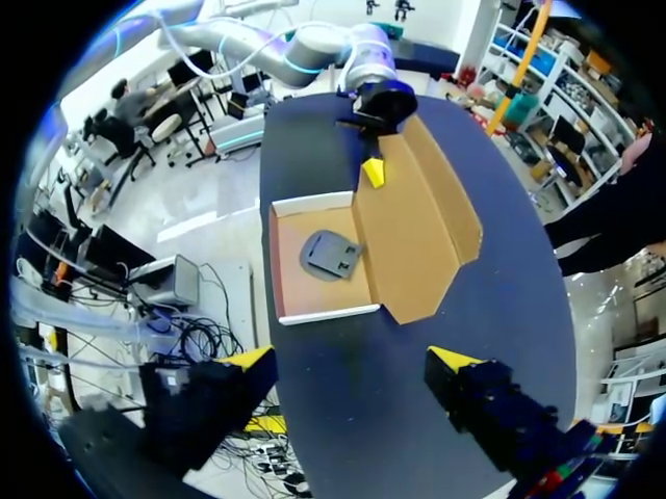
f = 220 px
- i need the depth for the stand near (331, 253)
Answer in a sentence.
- The camera is separated from the stand near (331, 253) by 340 mm.
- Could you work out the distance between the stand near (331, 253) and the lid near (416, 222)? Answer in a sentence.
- The direct distance between the stand near (331, 253) and the lid near (416, 222) works out to 153 mm.
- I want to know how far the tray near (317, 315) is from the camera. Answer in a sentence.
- Looking through the camera, the tray near (317, 315) is about 287 mm away.
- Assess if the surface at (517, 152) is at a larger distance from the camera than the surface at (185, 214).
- Yes
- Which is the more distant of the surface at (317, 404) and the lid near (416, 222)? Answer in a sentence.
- Of the surface at (317, 404) and the lid near (416, 222), the camera is farther from the surface at (317, 404).
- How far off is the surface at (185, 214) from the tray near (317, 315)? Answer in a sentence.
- A straight line from the tray near (317, 315) to the surface at (185, 214) would be 1582 mm long.
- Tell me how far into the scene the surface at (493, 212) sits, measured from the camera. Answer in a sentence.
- Seen from the camera, the surface at (493, 212) lies at a depth of 414 mm.
